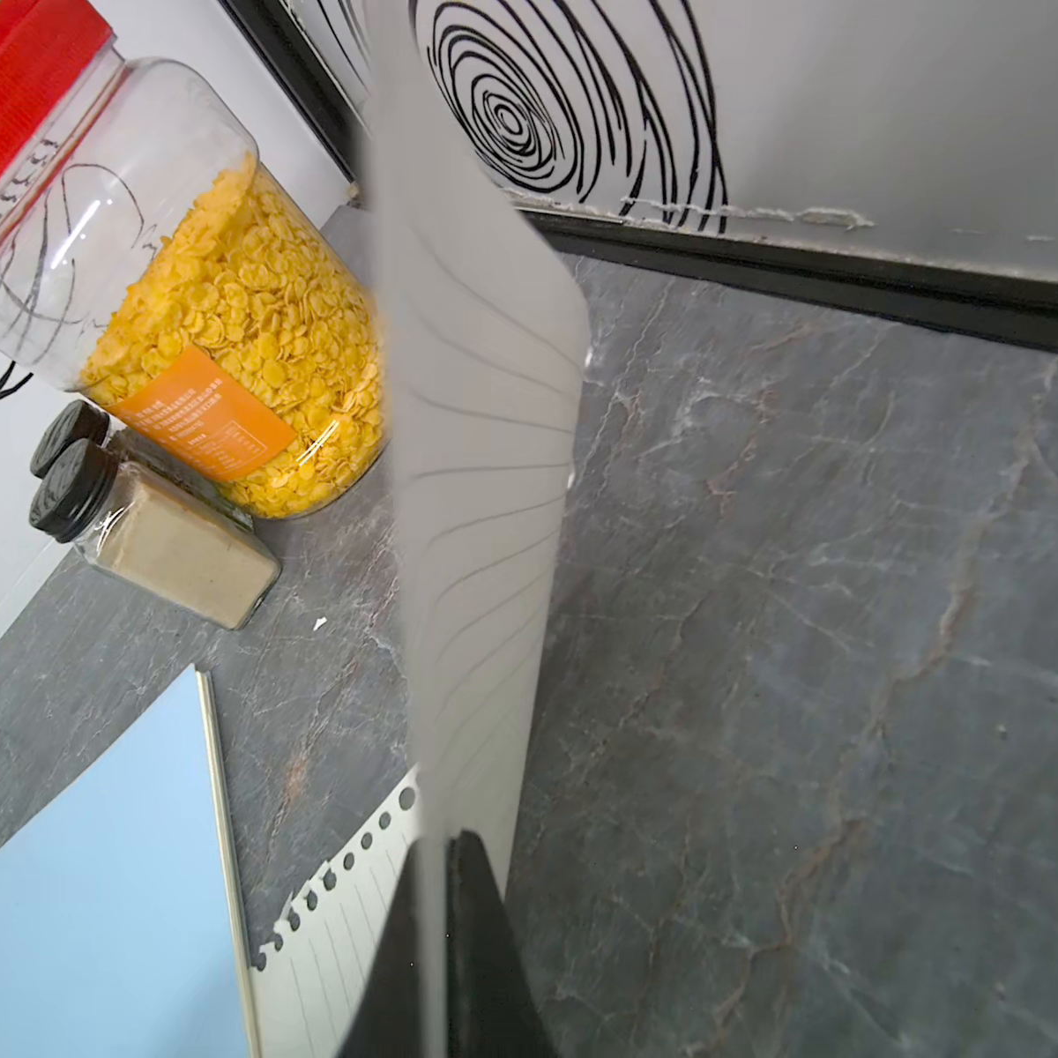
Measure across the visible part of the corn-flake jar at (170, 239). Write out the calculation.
Physical size ~ 12.4 cm
Edge pixels: (72, 390), (243, 129)
Apparent size = sqrt((243 - 72)**2 + (390 - 129)**2) = 312 px
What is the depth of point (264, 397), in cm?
26.4
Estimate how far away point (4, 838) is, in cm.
36.1
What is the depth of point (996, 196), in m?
0.201
